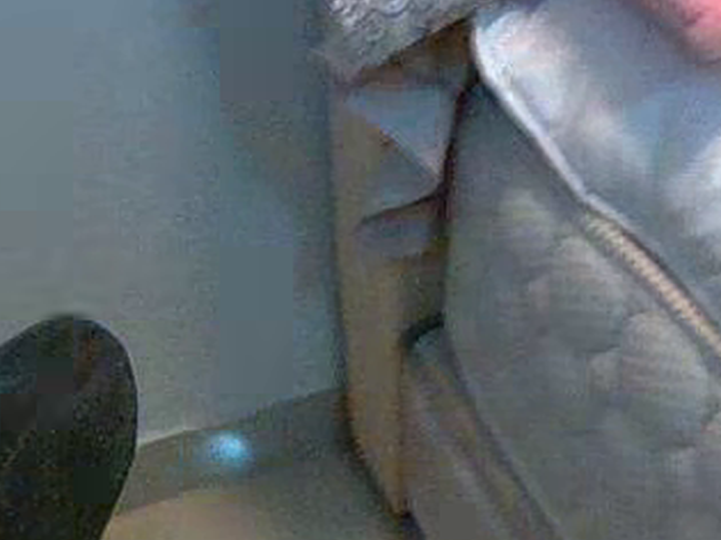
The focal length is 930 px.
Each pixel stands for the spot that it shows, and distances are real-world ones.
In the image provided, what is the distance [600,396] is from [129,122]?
1.589 ft

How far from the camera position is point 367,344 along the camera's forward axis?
0.859 meters

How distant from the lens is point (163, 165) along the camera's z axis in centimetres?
82.5

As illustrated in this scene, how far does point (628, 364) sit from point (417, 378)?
13.12 inches

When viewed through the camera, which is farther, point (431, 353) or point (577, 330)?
point (431, 353)

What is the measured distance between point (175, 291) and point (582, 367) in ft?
1.594

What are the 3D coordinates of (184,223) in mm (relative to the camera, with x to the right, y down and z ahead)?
(-162, -43, 856)

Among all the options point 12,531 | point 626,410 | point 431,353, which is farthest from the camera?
point 431,353

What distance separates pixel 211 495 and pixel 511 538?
42.7 centimetres

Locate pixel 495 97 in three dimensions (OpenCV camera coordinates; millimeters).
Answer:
(79, -101, 545)

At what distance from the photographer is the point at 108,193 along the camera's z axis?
0.823 m

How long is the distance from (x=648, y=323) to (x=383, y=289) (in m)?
0.362

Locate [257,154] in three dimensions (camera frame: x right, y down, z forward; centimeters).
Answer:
(-9.3, -10.4, 84.2)

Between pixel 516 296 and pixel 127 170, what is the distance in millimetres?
401

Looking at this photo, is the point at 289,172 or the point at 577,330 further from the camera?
the point at 289,172

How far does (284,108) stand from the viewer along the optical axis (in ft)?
2.715

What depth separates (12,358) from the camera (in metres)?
0.086

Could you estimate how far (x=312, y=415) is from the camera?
1019mm

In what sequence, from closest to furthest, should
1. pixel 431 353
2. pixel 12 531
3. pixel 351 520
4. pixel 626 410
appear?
pixel 12 531 < pixel 626 410 < pixel 431 353 < pixel 351 520

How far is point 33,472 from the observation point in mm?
73

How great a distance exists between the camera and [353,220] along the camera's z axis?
0.782m

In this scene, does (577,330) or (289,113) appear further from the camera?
(289,113)

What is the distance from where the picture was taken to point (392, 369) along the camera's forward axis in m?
0.828
